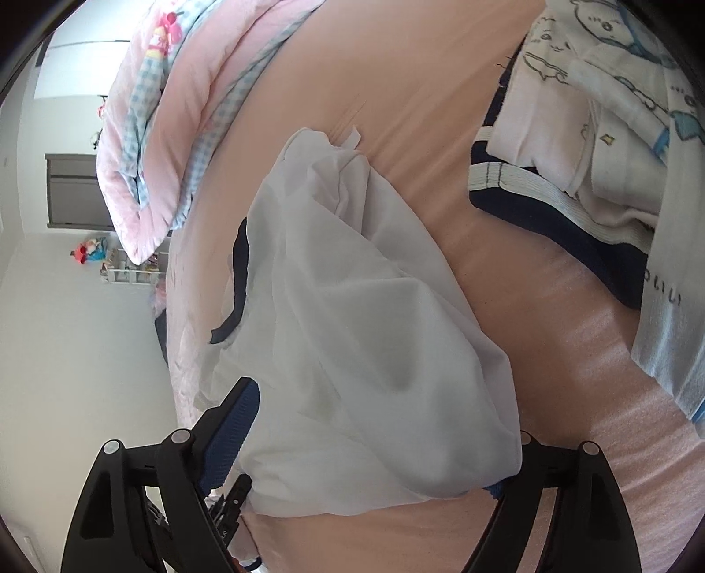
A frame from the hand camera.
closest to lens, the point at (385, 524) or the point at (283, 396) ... the point at (385, 524)
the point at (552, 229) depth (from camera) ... 0.069 metres
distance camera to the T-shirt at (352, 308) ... 0.098 metres
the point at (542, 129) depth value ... 0.059 metres
